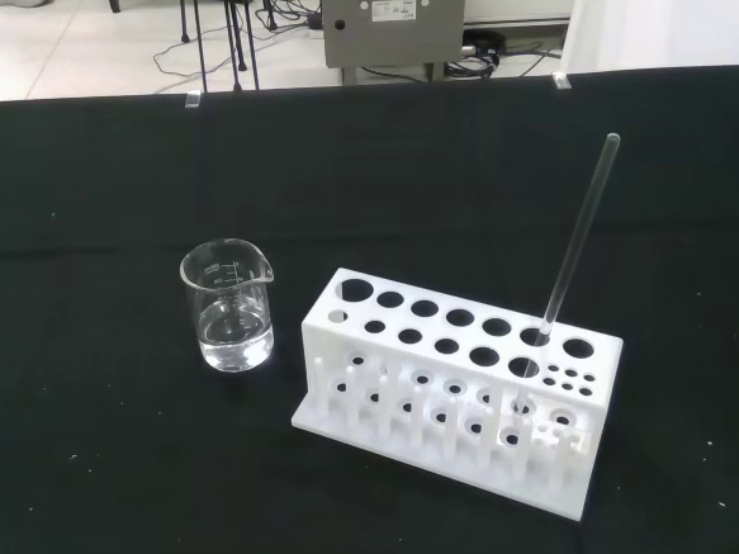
The point at (606, 325) is how far from the white test tube rack at (458, 387)? (in inches) Round it. Say it as you would aloud.
Answer: eight inches
For this photo, is the point at (546, 386) or the point at (606, 325) closer to the camera?
Answer: the point at (546, 386)
Out of the white test tube rack at (458, 387) and the point at (508, 70), which one is the farther away?
Answer: the point at (508, 70)
What distance separates the point at (546, 386) from the point at (256, 278)? (in inches) Round it. Say it as you would aloud.
Answer: ten inches
